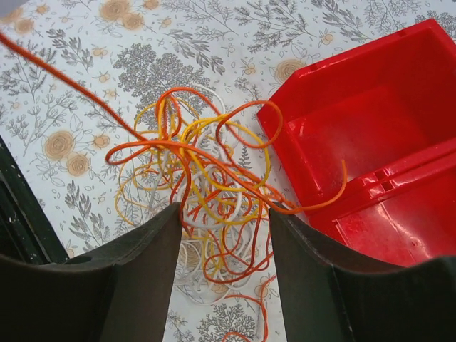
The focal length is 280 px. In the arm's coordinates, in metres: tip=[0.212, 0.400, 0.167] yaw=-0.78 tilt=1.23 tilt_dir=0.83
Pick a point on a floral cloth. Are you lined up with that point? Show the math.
Floral cloth: at (130, 50)
Spot straight below the gripper: (242, 242)
Error right in the picture ≈ -0.149 m
Error up in the picture ≈ 0.257 m
Picture right, in the arm's axes = (cos(yaw), sin(yaw)) = (cos(-0.78), sin(-0.78)) = (0.711, -0.703)
Picture up, in the arm's axes = (-sin(yaw), cos(yaw)) = (0.703, 0.711)
Move = error right × picture right + error up × picture up = -0.149 × (0.711, -0.703) + 0.257 × (0.703, 0.711) = (0.075, 0.287) m
Goal = tip + move = (0.212, 0.400) + (0.075, 0.287) = (0.287, 0.687) m
Distance to move = √(0.075² + 0.287²) = 0.297 m
Lined up (within 0.02 m)? 0.297 ≥ 0.02, so no
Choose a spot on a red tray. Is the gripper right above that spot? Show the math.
Red tray: at (374, 106)
Spot straight below the gripper: (242, 242)
Error right in the picture ≈ 0.154 m
Error up in the picture ≈ 0.148 m
Picture right, in the arm's axes = (cos(yaw), sin(yaw)) = (cos(-0.78), sin(-0.78)) = (0.711, -0.703)
Picture up, in the arm's axes = (-sin(yaw), cos(yaw)) = (0.703, 0.711)
Move = error right × picture right + error up × picture up = 0.154 × (0.711, -0.703) + 0.148 × (0.703, 0.711) = (0.214, -0.003) m
Goal = tip + move = (0.212, 0.400) + (0.214, -0.003) = (0.426, 0.397) m
Distance to move = √(0.214² + (-0.003)²) = 0.214 m
Lined up (within 0.02 m)? 0.214 ≥ 0.02, so no
